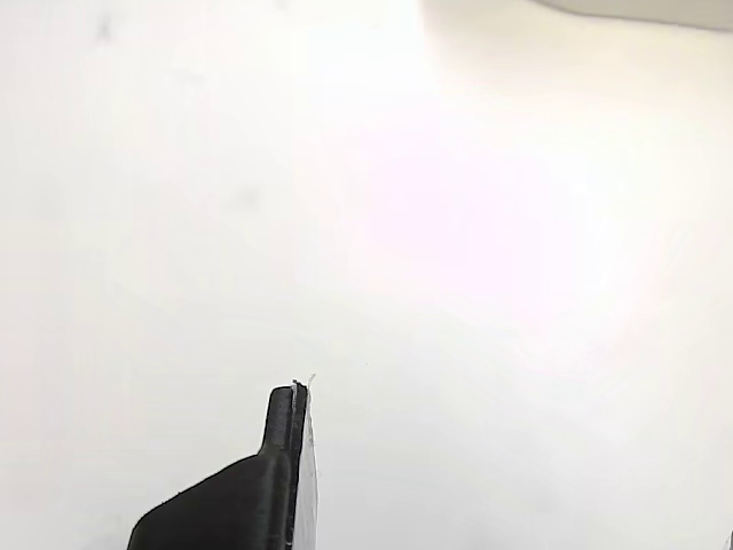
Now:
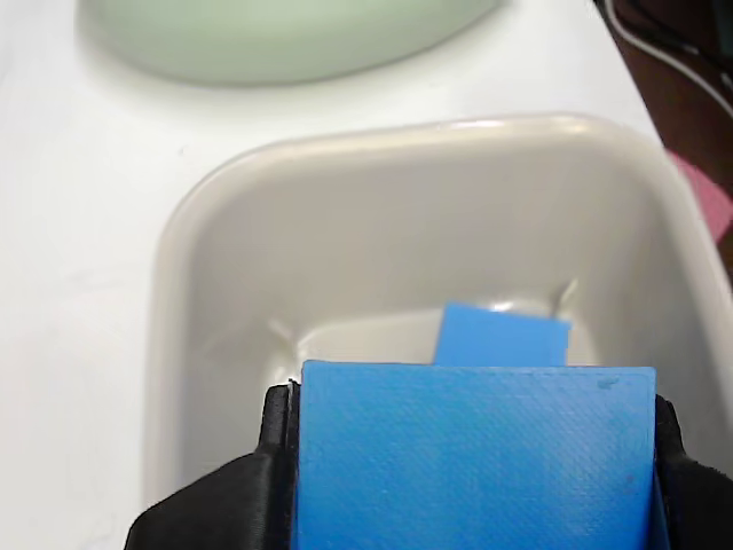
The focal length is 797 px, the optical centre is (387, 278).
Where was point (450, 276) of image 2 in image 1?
out of view
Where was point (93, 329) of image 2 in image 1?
out of view
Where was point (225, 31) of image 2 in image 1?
out of view
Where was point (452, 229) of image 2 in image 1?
out of view
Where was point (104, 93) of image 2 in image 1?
out of view
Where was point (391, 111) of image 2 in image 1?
out of view
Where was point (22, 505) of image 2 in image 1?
out of view
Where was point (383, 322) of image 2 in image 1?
out of view
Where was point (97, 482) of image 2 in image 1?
out of view
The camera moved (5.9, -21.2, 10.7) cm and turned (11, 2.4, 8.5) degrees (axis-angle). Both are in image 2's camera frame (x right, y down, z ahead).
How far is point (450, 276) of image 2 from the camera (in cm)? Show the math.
Same point in image 1: out of view, so can't triangulate
Depth ≈ 32.3 cm
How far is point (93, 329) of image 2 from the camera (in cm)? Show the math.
Same point in image 1: out of view, so can't triangulate
Depth ≈ 34.6 cm
